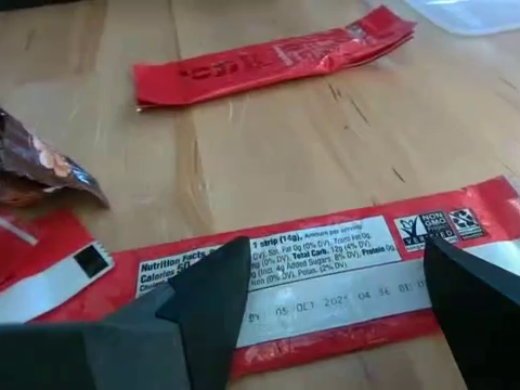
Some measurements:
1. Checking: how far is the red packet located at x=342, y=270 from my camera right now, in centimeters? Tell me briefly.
11.4 cm from the camera.
